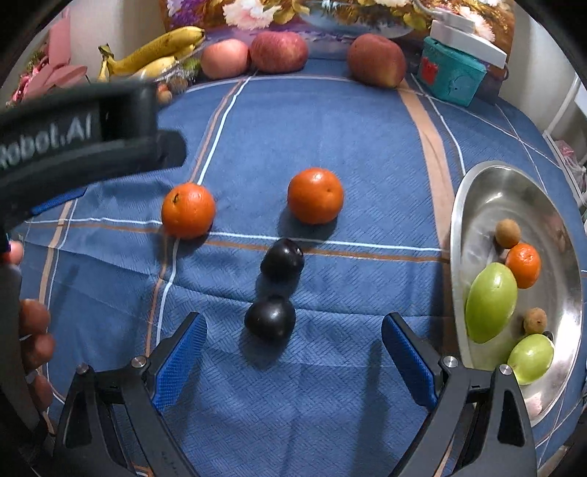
Of the spot at <341, 405> and the spot at <197, 127>, the one sitting further away is the spot at <197, 127>.
From where the picture was taken, the spot at <320, 160> is about 16.9 centimeters away.
The distance between the lens and the spot at <274, 120> is 19.1 centimeters.
Looking through the camera, the spot at <476, 206> is about 13.9 centimeters away.
